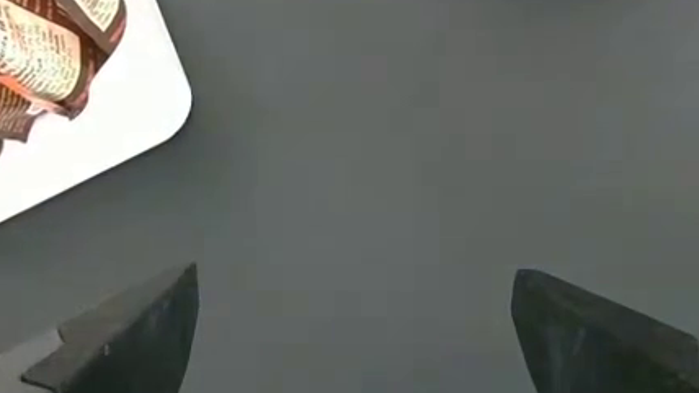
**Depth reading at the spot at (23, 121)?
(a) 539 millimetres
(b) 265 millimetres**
(b)

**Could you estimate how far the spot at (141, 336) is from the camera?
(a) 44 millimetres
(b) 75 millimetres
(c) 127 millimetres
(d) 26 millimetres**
(b)

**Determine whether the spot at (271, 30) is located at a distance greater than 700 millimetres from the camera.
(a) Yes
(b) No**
(b)

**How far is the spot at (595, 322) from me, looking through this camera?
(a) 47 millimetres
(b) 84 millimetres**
(b)

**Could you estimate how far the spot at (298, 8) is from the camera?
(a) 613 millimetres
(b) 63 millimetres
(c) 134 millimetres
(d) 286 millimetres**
(d)

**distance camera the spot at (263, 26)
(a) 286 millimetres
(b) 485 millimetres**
(a)

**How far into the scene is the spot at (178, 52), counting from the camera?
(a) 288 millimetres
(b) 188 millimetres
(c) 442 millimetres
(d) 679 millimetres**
(a)

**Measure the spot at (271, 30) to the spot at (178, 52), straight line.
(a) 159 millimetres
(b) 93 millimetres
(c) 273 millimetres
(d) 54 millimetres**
(d)

